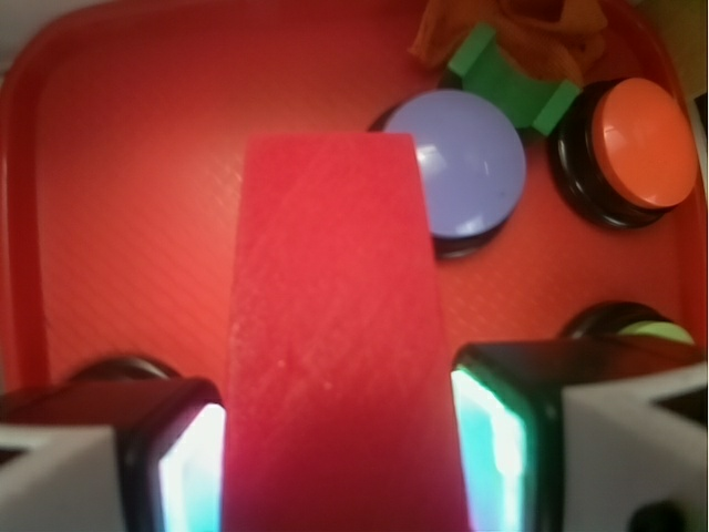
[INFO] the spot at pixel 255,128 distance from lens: 20 cm
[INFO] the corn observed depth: not in this picture
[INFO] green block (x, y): 512,81
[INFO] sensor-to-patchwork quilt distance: patchwork quilt not visible
